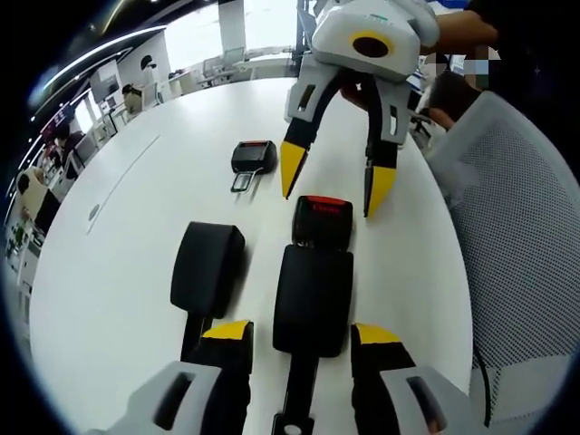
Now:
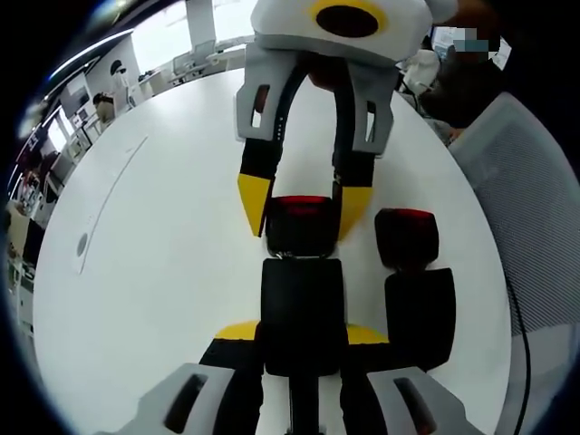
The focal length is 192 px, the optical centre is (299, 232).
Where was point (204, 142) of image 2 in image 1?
[212, 140]
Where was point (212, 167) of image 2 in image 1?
[211, 159]
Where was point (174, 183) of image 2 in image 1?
[182, 168]
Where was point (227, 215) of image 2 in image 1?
[208, 193]
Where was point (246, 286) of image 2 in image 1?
hidden
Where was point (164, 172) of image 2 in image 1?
[177, 159]
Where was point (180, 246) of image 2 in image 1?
[172, 210]
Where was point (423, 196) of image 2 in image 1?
hidden
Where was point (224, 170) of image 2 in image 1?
[218, 162]
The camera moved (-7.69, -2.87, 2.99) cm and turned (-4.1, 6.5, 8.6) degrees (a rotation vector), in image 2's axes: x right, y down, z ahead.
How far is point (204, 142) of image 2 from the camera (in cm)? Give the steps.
In image 1: (212, 140)
Lens distortion: too large to triangulate
Depth ≈ 23.0 cm
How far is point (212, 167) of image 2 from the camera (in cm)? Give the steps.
In image 1: (211, 159)
Lens distortion: too large to triangulate
Depth ≈ 20.3 cm
